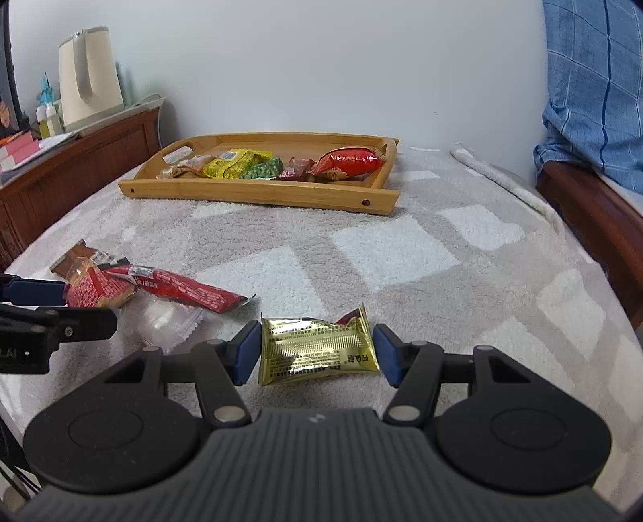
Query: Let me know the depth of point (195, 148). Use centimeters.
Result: about 49.1 cm
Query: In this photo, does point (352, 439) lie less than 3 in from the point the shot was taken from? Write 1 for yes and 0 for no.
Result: 1
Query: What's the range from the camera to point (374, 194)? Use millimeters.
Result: about 285 mm
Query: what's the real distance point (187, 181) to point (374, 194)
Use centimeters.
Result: about 22.1 cm
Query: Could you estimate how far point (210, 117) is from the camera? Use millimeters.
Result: about 700 mm
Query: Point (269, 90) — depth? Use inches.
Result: about 24.7 in
